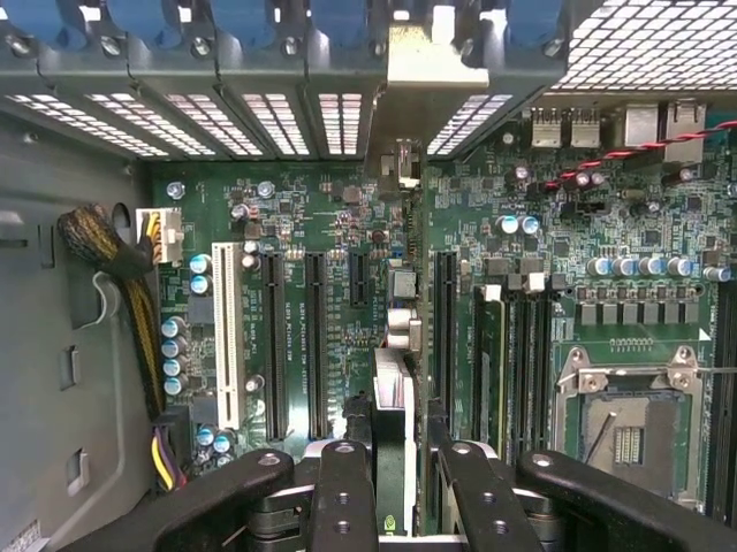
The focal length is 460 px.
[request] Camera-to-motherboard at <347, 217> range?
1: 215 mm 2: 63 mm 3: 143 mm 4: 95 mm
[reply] 1: 215 mm
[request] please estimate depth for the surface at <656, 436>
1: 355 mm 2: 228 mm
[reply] 2: 228 mm
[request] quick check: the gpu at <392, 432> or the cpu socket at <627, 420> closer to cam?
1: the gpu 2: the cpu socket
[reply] 1: the gpu
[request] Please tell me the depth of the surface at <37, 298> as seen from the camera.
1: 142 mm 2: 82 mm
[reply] 1: 142 mm
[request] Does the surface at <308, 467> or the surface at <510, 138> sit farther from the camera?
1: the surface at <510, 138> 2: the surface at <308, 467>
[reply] 1: the surface at <510, 138>
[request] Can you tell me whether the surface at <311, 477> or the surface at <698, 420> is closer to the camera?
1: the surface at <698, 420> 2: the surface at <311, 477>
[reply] 2: the surface at <311, 477>
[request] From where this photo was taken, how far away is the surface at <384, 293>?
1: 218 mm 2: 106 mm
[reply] 1: 218 mm
